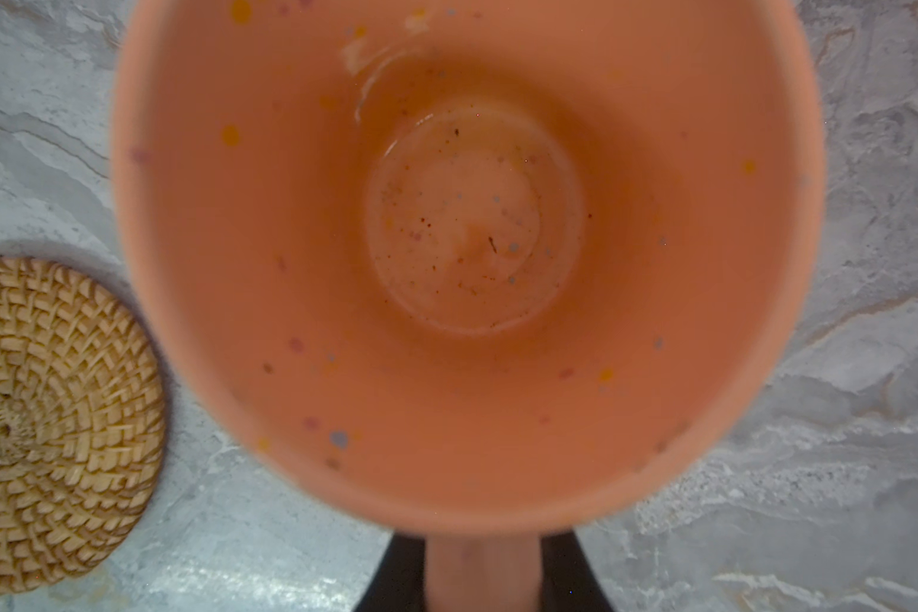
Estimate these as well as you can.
Operator: What is the separation between the fingertips and the rattan? In m, please. Leave out the unit.
Robot: 0.160
